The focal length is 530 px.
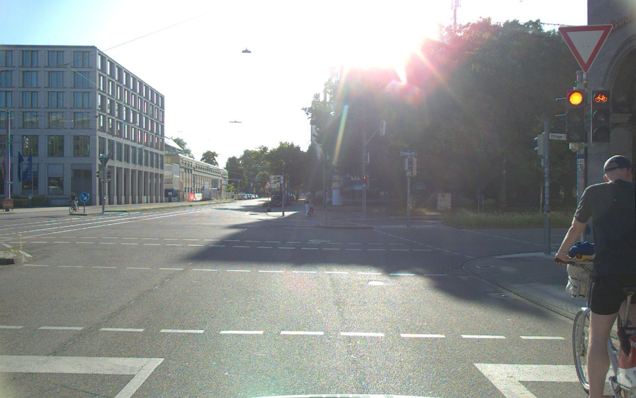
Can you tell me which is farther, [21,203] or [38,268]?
[21,203]

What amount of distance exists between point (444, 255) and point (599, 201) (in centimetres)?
1129

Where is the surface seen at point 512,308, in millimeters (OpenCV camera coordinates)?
(2799, 1585, 7908)

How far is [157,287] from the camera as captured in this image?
29.6 ft

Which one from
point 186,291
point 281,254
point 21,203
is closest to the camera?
point 186,291

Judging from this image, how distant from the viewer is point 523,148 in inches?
1681

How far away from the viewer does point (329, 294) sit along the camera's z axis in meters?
8.65

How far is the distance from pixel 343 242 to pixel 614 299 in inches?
584

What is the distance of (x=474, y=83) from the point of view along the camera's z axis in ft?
141

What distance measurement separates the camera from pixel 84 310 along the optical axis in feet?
23.6

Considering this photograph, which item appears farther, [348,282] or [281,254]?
[281,254]

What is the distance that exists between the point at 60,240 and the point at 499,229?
56.9 ft

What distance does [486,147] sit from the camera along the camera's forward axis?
5197cm

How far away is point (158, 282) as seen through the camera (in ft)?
31.4

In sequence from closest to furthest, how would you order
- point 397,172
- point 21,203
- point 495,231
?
point 495,231 < point 397,172 < point 21,203

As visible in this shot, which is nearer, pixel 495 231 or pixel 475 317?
pixel 475 317

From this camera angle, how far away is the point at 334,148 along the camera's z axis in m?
48.5

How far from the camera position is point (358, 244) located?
1783cm

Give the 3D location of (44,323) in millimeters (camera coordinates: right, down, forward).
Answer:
(-3388, 1473, 6498)

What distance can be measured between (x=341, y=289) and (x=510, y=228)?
16958mm

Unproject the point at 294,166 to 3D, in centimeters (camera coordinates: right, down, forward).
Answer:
(-411, -402, 7649)

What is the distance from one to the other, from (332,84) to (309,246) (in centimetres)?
3606

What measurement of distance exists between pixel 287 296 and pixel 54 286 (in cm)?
397
